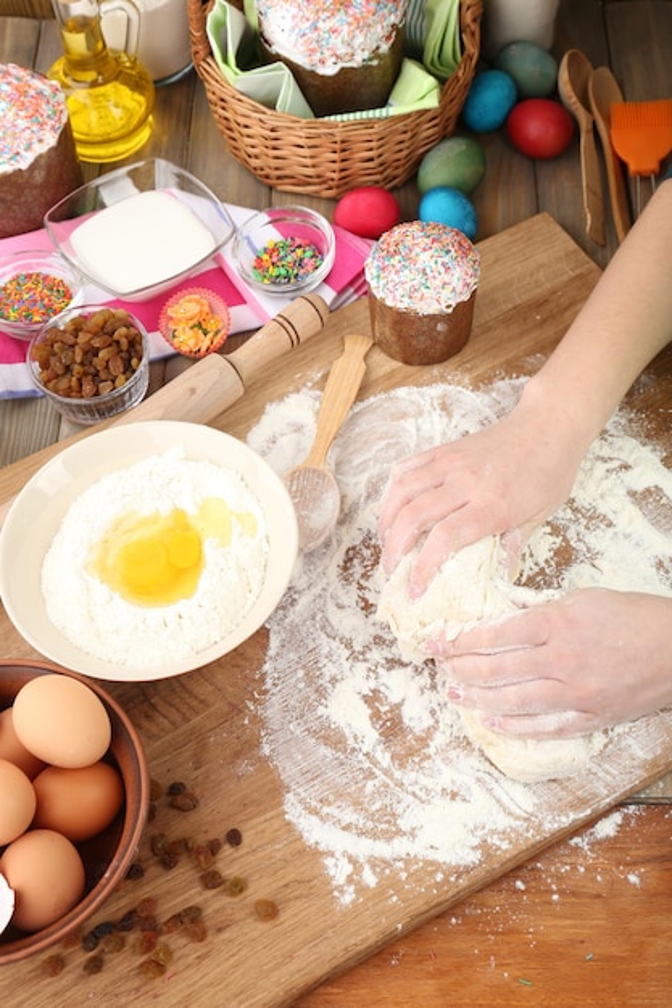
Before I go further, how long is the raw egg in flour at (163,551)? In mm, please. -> I make the raw egg in flour at (163,551) about 119 mm.
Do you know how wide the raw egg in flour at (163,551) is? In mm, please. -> It measures about 66 mm.
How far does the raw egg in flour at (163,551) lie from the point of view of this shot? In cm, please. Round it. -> Close to 117 cm.
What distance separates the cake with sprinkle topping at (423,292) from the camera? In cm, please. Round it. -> It's about 121 cm away.
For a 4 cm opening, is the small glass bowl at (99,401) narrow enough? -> no
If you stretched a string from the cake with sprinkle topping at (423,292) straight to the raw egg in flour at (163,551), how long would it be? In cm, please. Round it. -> I get 27 cm.
